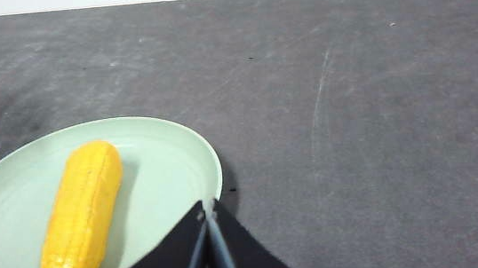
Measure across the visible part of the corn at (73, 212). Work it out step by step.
Real span ≈ 3.7 cm
Edges: (54, 208), (110, 221)
Span in the image = √((110 − 54)² + (221 − 208)²) = 57 px
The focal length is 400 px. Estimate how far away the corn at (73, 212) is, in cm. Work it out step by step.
Distance = focal length × real span / span in the image = 400 × 3.7 / 57 = 26.0 cm
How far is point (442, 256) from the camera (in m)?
0.240
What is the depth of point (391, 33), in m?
0.512
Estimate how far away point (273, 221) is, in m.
0.280
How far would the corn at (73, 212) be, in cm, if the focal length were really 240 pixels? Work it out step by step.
Distance = focal length × real span / span in the image = 240 × 3.7 / 57 = 15.6 cm
